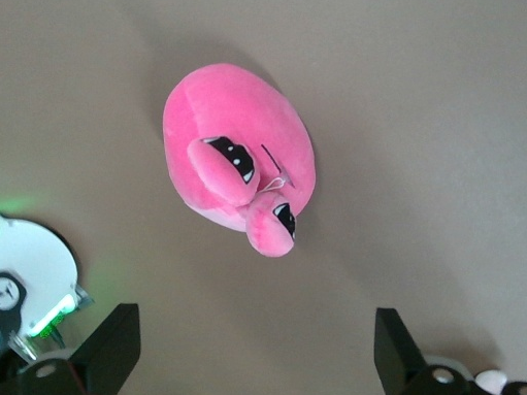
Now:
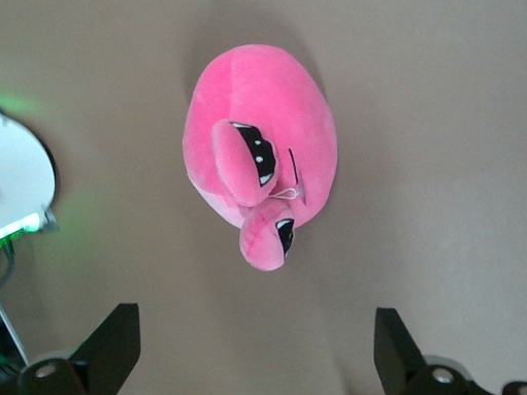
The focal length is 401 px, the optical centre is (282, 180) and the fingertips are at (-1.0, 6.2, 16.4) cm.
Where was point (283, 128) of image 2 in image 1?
[248, 129]
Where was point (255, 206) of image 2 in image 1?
[250, 204]
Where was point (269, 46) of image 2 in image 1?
[213, 65]
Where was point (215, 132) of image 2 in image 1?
[190, 152]
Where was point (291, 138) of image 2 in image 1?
[259, 135]
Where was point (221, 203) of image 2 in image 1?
[222, 215]
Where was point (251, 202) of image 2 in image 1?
[243, 199]
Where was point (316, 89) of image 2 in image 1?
[266, 85]
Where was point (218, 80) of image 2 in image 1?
[179, 111]
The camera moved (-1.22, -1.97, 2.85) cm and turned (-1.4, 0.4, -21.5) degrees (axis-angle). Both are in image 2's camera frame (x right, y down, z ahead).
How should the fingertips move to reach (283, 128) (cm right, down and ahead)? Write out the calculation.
Same point in image 1: (248, 129)
Lens distortion: small
Corrected for the turn = (248, 129) rotated by (1.4, -0.4, 21.5) degrees = (268, 110)
Parallax in y = 110 − 128 = -18 px
Pixels from centre = 110 − 180 = -70 px
Depth = (focal length × move down − pixels from centre × move ahead) / parallax = (401 × (-1.97) − (-70) × 2.85) / (-18) = (-789.97 − (-199.5)) / (-18) = -590.47 / (-18) = 32.8 cm
Right of the camera = (x − centre x) × depth / focal length = (283 − 282) × 32.8 / 401 = 0.1 cm
Down from the camera = (y − centre y) × depth / focal length = (128 − 180) × 32.8 / 401 = -4.3 cm
From the fingertips = (right, down, depth) − fingertips = (0.1, -4.3, 32.8) − (-1.0, 6.2, 16.4) = (1.1, -10.5, 16.4) cm
Would closing now pinch that exact spot? no
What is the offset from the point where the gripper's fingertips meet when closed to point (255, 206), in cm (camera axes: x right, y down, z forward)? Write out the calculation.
Same point in image 1: (250, 204)
Lens distortion: small
Corrected for the turn = (250, 204) rotated by (1.4, -0.4, 21.5) degrees = (243, 181)
Parallax in y = 181 − 206 = -25 px
Pixels from centre = 181 − 180 = 1 px
Depth = (focal length × move down − pixels from centre × move ahead) / parallax = (401 × (-1.97) − 1 × 2.85) / (-25) = (-789.97 − 2.85) / (-25) = -792.82 / (-25) = 31.7 cm
Right of the camera = (x − centre x) × depth / focal length = (255 − 282) × 31.7 / 401 = -2.1 cm
Down from the camera = (y − centre y) × depth / focal length = (206 − 180) × 31.7 / 401 = 2.1 cm
From the fingertips = (right, down, depth) − fingertips = (-2.1, 2.1, 31.7) − (-1.0, 6.2, 16.4) = (-1.1, -4.1, 15.3) cm
Would closing now pinch that exact spot? no
